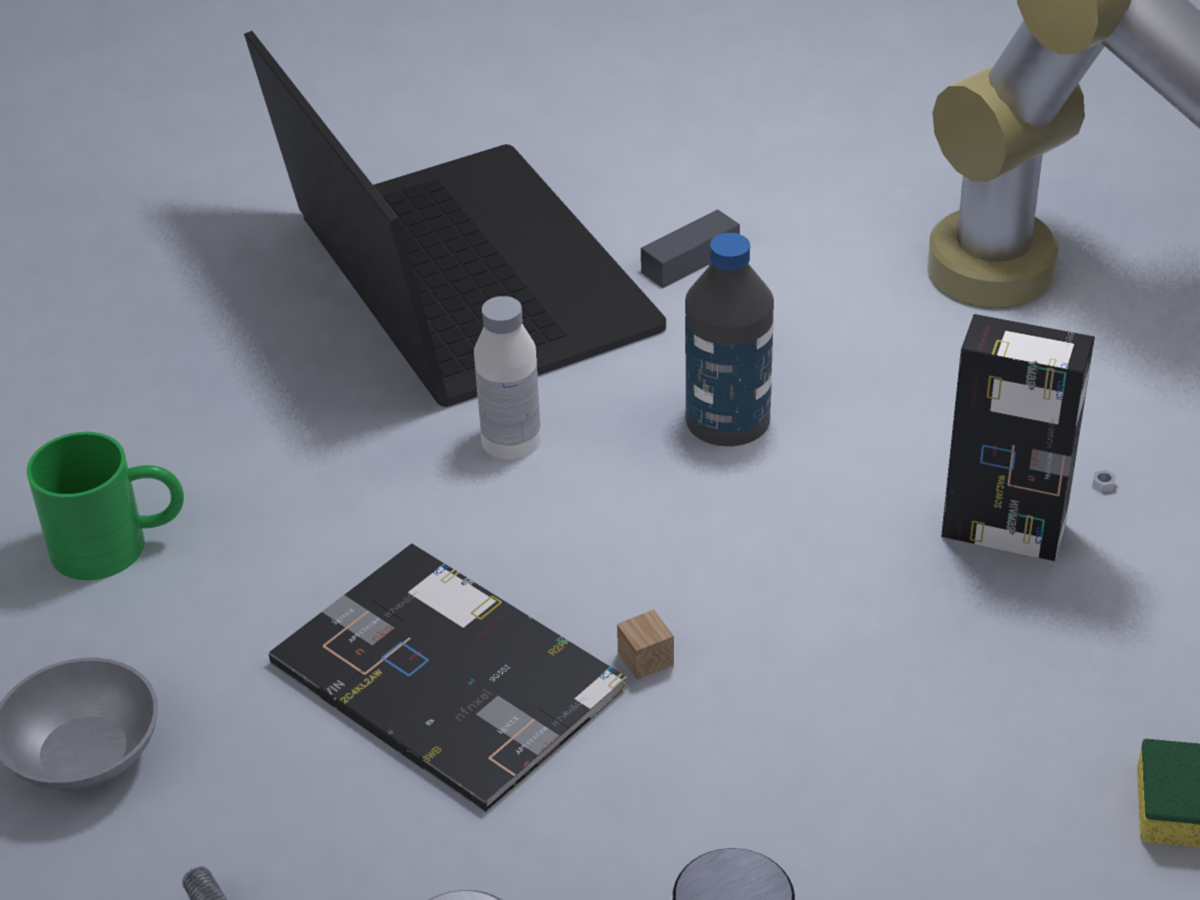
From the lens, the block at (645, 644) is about one hundred fifty-two centimetres away.
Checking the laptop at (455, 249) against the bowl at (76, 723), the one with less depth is the bowl.
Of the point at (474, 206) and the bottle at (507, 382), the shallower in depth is the bottle at (507, 382).
